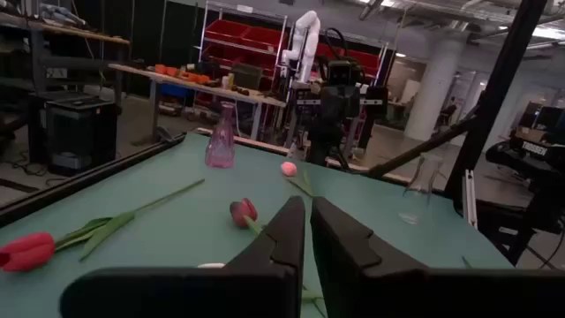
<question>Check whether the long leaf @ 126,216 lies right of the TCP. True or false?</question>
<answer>false</answer>
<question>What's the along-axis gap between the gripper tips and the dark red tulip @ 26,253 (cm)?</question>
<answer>13.0 cm</answer>
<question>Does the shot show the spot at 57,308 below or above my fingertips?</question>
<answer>below</answer>
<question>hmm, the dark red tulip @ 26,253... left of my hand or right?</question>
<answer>left</answer>
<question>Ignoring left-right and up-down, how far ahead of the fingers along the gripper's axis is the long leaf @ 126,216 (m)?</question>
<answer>0.246 m</answer>
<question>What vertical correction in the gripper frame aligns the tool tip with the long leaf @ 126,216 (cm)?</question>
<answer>down by 15.0 cm</answer>
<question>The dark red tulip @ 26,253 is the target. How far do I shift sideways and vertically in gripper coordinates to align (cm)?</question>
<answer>left by 26.0 cm, down by 12.1 cm</answer>
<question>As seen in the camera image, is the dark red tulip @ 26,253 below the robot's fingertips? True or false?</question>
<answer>true</answer>
